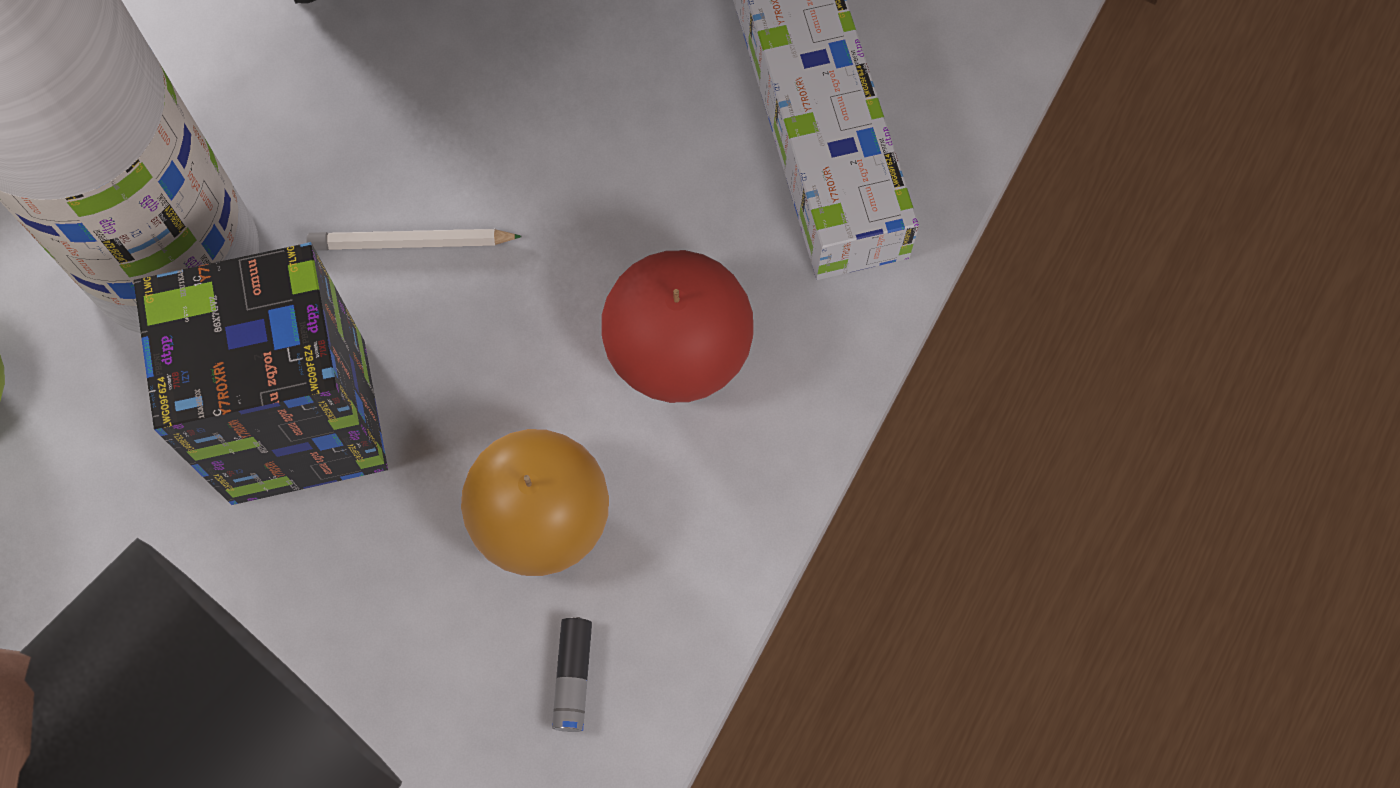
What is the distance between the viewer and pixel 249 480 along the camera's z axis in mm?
761

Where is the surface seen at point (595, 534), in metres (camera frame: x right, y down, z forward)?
(-0.047, 0.063, 0.746)

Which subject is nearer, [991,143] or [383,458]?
[383,458]

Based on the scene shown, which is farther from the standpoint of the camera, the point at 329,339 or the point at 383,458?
the point at 383,458

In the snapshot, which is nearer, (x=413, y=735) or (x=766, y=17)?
(x=413, y=735)

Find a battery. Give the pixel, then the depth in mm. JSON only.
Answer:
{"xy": [572, 675], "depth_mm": 749}

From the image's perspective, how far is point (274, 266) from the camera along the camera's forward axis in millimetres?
699

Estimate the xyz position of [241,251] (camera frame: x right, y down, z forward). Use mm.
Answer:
(-223, -69, 804)

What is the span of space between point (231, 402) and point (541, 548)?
0.148 metres

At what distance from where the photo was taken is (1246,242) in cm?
177.0

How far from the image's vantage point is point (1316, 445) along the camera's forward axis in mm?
1697

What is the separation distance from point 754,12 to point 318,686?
15.33 inches

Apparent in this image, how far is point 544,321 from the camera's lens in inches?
32.28

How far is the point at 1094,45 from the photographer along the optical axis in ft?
6.061

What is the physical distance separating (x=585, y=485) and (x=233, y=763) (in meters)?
0.350

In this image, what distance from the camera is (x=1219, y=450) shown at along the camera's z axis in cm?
169.5

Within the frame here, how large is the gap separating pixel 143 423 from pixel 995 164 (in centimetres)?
44.4

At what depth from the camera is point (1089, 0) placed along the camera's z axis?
0.879 metres
